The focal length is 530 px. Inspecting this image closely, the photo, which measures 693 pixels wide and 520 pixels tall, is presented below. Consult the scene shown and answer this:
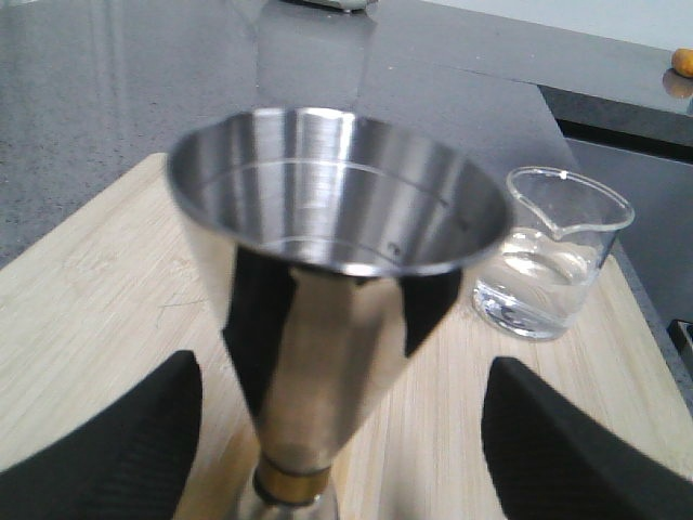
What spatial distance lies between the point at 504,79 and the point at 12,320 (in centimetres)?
64.8

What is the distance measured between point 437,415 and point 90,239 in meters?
0.168

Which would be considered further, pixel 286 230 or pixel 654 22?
pixel 654 22

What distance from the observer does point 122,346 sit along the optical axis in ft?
0.632

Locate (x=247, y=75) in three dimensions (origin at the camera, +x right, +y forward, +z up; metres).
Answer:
(-0.101, 0.542, 0.165)

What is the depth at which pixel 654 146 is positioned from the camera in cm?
72.6

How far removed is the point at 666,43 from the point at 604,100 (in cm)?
62.5

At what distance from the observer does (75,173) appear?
0.324 meters

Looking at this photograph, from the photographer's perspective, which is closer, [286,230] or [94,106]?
[286,230]

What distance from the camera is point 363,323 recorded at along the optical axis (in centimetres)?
6.7

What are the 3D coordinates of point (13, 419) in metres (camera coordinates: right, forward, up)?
(-0.100, 0.162, -0.054)

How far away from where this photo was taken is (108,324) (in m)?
0.201

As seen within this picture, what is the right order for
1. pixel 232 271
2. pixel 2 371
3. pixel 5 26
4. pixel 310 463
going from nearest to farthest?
pixel 232 271, pixel 310 463, pixel 2 371, pixel 5 26

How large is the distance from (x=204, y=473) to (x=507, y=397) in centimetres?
9.8

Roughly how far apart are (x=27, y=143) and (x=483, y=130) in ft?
1.250

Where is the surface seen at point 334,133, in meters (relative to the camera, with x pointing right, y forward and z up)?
(-0.002, 0.095, 0.019)

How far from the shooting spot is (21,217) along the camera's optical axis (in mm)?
278

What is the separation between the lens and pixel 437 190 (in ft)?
0.296

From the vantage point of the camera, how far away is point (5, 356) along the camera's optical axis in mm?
180

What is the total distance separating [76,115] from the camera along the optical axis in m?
0.394

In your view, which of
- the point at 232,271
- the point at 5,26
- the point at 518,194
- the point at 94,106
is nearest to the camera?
the point at 232,271

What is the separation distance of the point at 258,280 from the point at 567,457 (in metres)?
0.054
